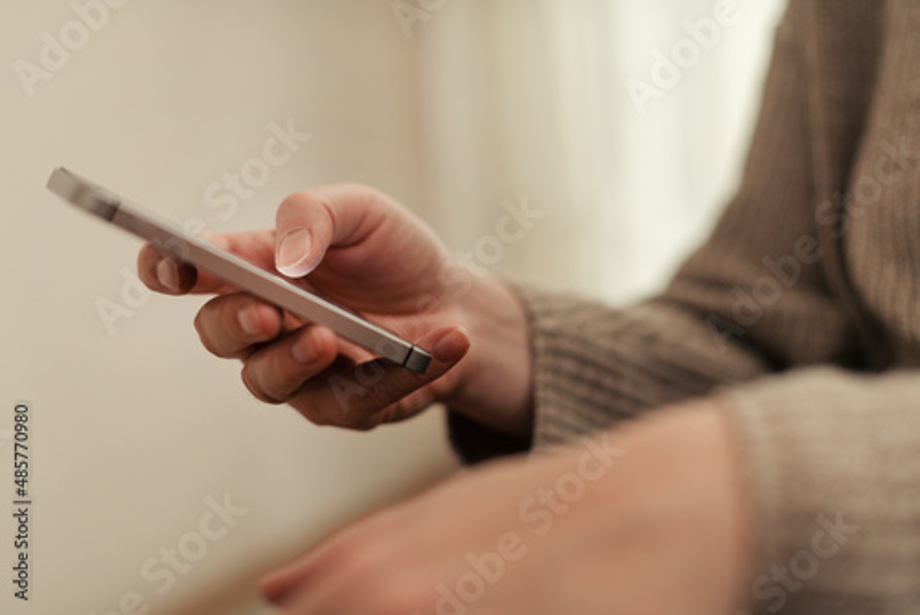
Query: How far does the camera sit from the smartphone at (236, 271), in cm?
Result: 32.9 cm
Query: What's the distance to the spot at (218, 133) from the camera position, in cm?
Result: 44.2 cm
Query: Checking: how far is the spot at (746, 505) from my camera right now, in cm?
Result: 39.0 cm
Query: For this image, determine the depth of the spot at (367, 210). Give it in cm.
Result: 42.4 cm
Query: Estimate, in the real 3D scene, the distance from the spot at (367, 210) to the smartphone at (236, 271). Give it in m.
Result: 0.104 m
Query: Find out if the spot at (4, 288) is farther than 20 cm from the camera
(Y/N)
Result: Y
